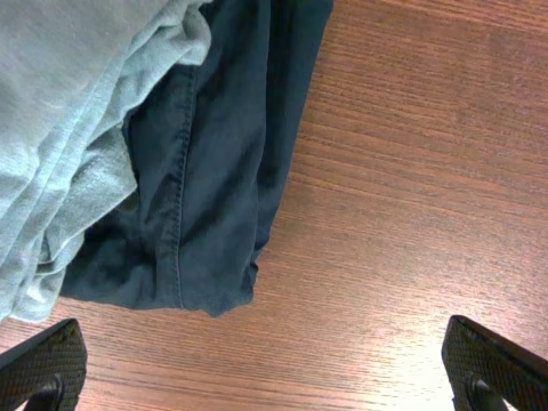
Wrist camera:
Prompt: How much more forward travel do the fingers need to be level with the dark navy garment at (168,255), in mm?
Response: 83

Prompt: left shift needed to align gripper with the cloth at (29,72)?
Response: Yes.

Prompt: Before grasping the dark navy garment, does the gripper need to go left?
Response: Yes.

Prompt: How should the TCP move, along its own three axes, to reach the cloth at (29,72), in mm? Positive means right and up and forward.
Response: -77, 59, 55

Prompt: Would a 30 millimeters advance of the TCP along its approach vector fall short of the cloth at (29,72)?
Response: Yes.

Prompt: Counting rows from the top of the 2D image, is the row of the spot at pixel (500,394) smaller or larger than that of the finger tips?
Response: Larger.

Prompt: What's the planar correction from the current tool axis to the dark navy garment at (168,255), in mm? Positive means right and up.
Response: -48, -30

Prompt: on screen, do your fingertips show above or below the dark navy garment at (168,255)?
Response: Below.

